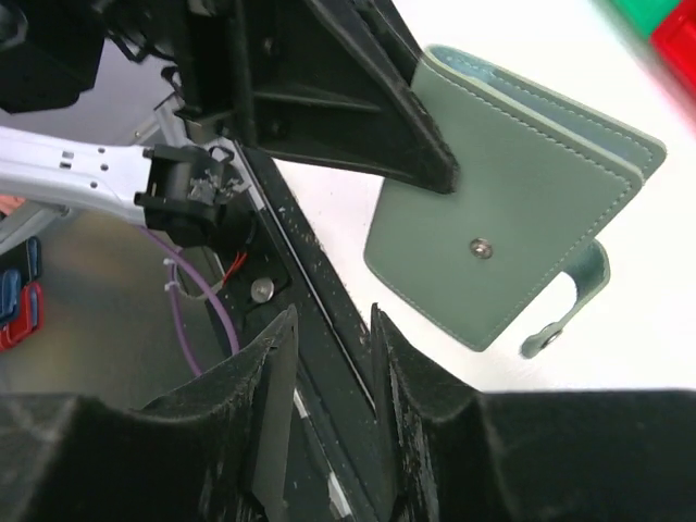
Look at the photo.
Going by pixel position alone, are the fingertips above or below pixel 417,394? In the image, the fingertips are above pixel 417,394.
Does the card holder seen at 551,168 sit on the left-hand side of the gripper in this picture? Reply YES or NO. NO
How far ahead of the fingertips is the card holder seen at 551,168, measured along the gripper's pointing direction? Estimated 0.019 m.
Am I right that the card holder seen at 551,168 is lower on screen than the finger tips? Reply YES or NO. NO.
